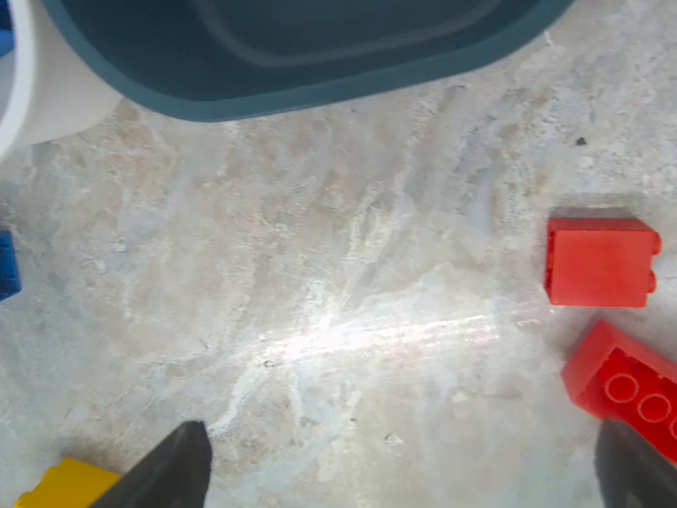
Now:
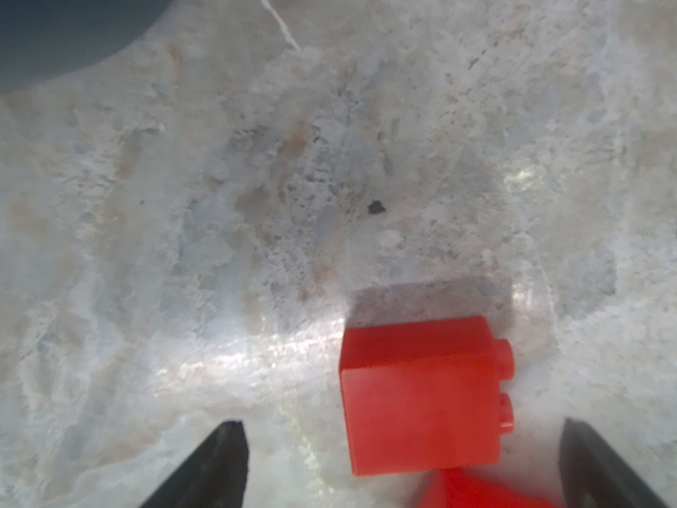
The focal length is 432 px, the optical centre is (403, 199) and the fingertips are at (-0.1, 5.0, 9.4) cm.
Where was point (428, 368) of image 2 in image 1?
[609, 236]
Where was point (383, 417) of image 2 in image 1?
[575, 264]
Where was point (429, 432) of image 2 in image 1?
[602, 279]
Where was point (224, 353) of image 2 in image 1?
[472, 225]
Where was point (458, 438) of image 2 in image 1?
[621, 286]
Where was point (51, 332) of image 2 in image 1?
[376, 200]
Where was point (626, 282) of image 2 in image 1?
out of view
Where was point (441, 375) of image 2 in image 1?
[616, 241]
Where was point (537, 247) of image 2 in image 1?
out of view
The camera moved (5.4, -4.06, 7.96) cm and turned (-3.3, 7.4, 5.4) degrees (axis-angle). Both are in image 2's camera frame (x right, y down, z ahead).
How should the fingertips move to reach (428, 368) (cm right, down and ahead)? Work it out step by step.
Same point in image 1: (609, 236)
Lens distortion: small
With the camera's turn undone = (609, 236) rotated by (3.3, -7.4, -5.4) degrees = (545, 194)
Shift in y = 194 - 368 = -174 px
Pixels from centre = 194 - 199 = -5 px
Depth = (focal length · move down - pixels from centre · move ahead) / shift = (432 · (-4.06) - (-5) · 7.96) / (-174) = (-1753.92 - (-39.8)) / (-174) = -1714.12 / (-174) = 9.9 cm
Right of the camera ≈ 0.6 cm
Down from the camera ≈ 3.6 cm
From the fingertips = (right, down, depth) - fingertips = (0.6, 3.6, 9.9) - (-0.1, 5.0, 9.4) = (0.7, -1.4, 0.5) cm
Would closing now pinch that exact spot? maybe
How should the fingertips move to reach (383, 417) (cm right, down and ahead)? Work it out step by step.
Same point in image 1: (575, 264)
Lens distortion: small
With the camera's turn undone = (575, 264) rotated by (3.3, -7.4, -5.4) degrees = (516, 223)
Shift in y = 223 - 417 = -194 px
Pixels from centre = 223 - 199 = 24 px
Depth = (focal length · move down - pixels from centre · move ahead) / shift = (432 · (-4.06) - 24 · 7.96) / (-194) = (-1753.92 - 191.04) / (-194) = -1944.96 / (-194) = 10.0 cm
Right of the camera ≈ -0.4 cm
Down from the camera ≈ 4.7 cm
From the fingertips = (right, down, depth) - fingertips = (-0.4, 4.7, 10.0) - (-0.1, 5.0, 9.4) = (-0.3, -0.3, 0.6) cm
Would closing now pinch that exact spot? maybe
